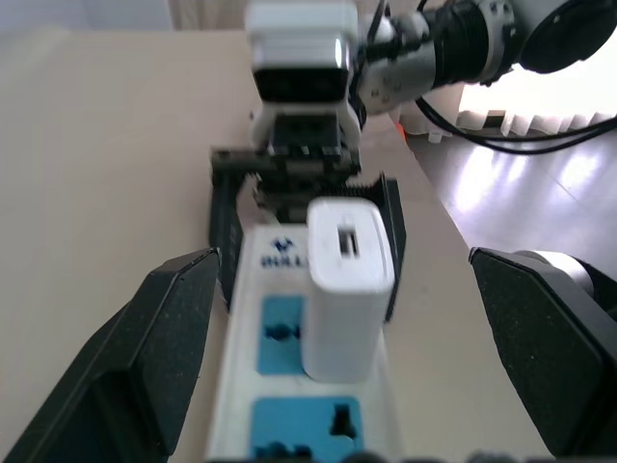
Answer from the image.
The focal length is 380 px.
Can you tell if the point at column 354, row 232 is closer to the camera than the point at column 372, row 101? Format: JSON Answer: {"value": true}
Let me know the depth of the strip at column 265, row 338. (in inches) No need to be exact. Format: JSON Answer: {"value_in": 6}
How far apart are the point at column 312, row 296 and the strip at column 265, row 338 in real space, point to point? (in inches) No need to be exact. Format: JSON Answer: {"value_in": 2}
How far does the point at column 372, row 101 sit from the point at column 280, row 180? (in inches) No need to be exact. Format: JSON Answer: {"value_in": 5}
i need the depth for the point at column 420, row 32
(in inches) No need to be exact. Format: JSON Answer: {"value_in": 11}
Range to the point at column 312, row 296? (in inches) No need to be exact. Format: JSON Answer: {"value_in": 5}
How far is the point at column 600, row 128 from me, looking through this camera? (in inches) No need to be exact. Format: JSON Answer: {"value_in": 11}
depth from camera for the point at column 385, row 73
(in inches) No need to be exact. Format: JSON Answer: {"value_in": 11}
